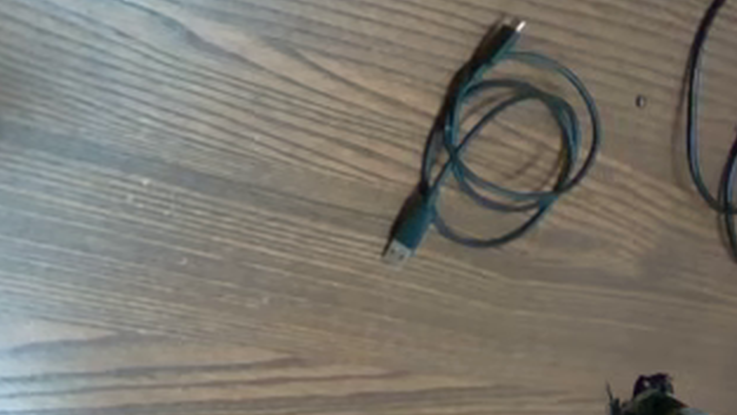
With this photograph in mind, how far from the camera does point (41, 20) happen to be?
31.5cm

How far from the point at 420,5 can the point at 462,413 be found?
0.869ft

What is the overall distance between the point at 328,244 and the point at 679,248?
282mm

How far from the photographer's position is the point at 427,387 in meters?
0.496

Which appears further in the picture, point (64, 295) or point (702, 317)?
point (702, 317)

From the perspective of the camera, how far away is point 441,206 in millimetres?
458

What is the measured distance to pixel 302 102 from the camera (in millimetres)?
392

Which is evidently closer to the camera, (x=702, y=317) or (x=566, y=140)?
(x=566, y=140)

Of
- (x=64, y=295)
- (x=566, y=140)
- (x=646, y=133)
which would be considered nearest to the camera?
(x=64, y=295)

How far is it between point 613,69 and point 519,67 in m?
0.074

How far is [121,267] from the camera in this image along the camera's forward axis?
369 millimetres

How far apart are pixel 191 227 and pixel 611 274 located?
0.998 feet

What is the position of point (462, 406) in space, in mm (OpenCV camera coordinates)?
(58, 127, 516)

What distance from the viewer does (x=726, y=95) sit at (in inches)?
21.84

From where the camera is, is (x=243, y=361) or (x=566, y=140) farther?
(x=566, y=140)

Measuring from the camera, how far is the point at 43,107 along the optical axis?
0.327 metres

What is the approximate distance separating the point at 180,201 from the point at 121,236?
3.4cm

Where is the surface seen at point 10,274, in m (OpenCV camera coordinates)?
(-0.167, 0.032, 0.341)

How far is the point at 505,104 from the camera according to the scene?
0.445 m

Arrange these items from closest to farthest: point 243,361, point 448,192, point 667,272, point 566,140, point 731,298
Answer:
point 243,361 → point 448,192 → point 566,140 → point 667,272 → point 731,298

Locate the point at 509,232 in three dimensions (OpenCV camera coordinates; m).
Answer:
(0.085, 0.014, 0.491)

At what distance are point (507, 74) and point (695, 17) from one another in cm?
15.1

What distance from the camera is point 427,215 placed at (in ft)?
1.444
